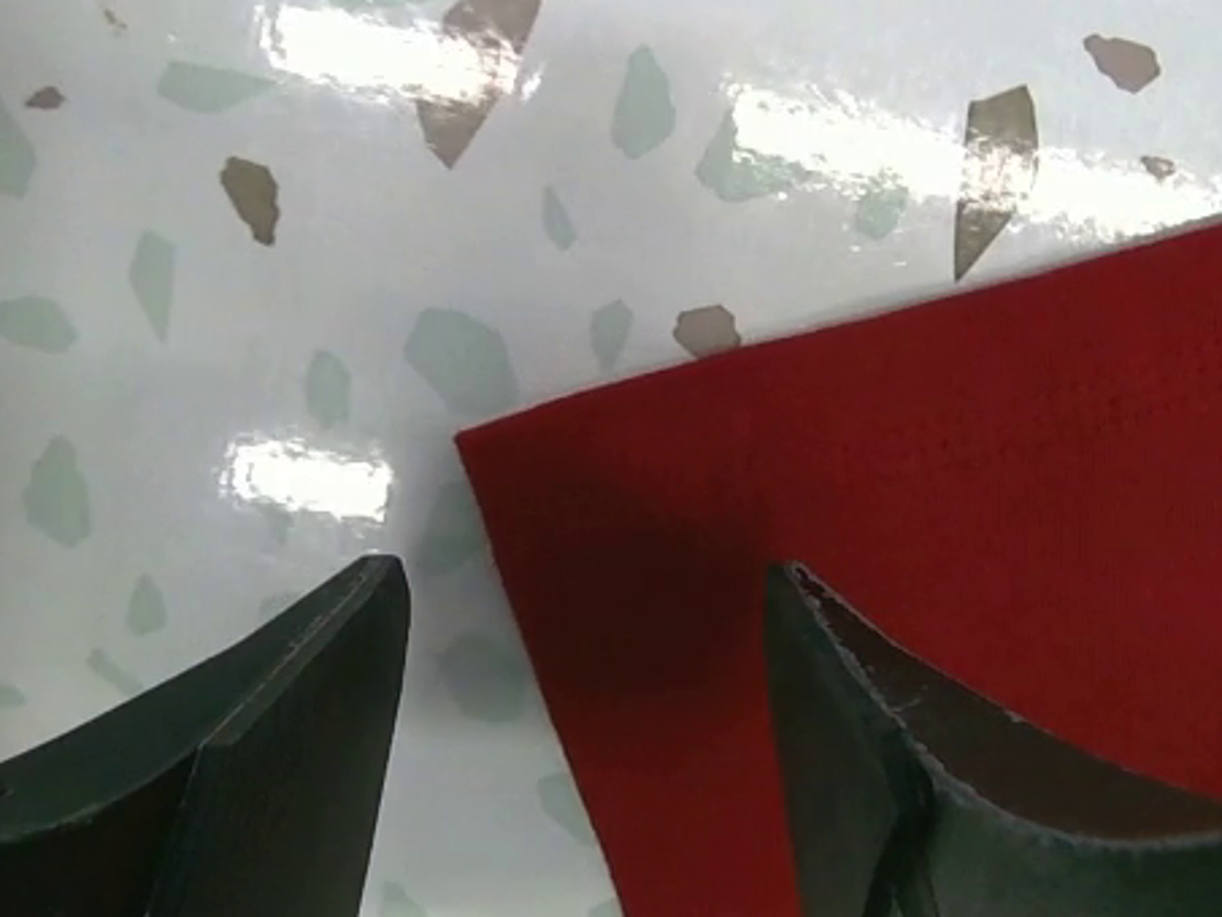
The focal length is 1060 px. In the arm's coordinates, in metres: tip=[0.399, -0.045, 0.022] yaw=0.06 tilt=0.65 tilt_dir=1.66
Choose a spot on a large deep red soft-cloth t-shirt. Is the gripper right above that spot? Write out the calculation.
Large deep red soft-cloth t-shirt: at (1158, 490)
Going straight down, the gripper lands at: (585, 556)
Error right in the picture ≈ 0.086 m
Error up in the picture ≈ 0.011 m
Picture right, in the arm's axes = (cos(yaw), sin(yaw)) = (cos(0.06), sin(0.06)) = (0.998, 0.060)
Picture up, in the arm's axes = (-sin(yaw), cos(yaw)) = (-0.060, 0.998)
Move = error right × picture right + error up × picture up = 0.086 × (0.998, 0.060) + 0.011 × (-0.060, 0.998) = (0.085, 0.016) m
Goal = tip + move = (0.399, -0.045) + (0.085, 0.016) = (0.484, -0.029) m
Length of the move = √(0.085² + 0.016²) = 0.086 m
Lined up (within 0.02 m)? 0.086 ≥ 0.02, so no
